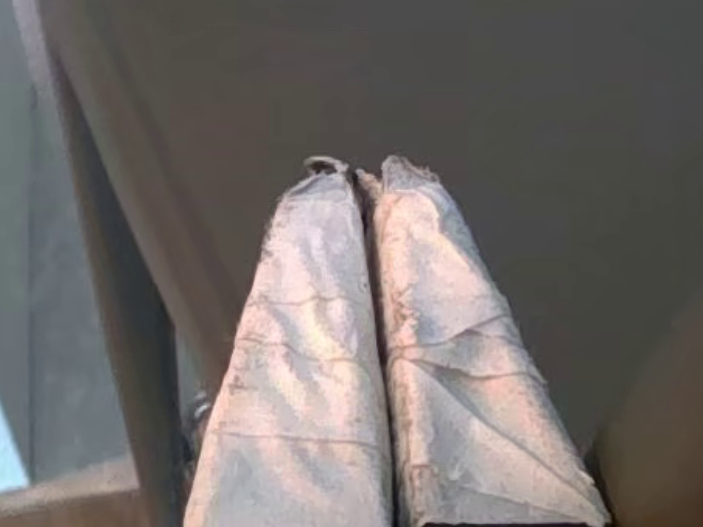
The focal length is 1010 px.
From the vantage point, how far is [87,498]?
87.7 centimetres

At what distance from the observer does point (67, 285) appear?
41.64 inches

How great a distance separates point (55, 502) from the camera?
0.873 meters

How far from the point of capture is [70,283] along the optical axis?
106.1cm

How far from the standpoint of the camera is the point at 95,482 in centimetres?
89.1

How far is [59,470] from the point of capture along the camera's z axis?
0.896 m

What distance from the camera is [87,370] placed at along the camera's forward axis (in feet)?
3.217
